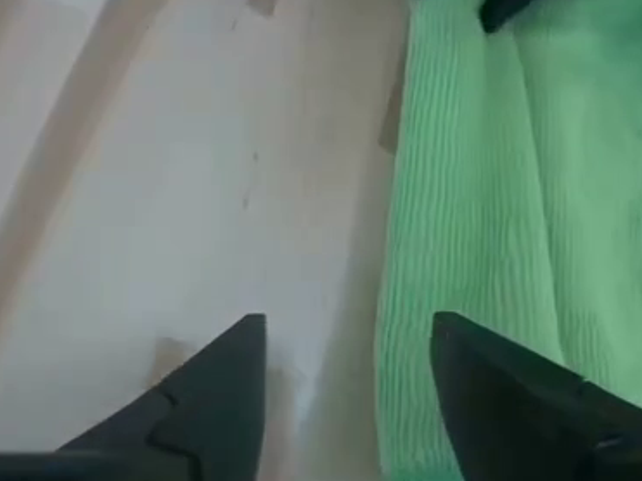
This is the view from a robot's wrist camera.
How far must I push the gripper forward so the fingertips line up with the green towel @ (533,244)?
A: 4.8 cm B: 6.8 cm
B
Right or left: which way to slide the gripper toward the green towel @ (533,244)?
A: left B: right
B
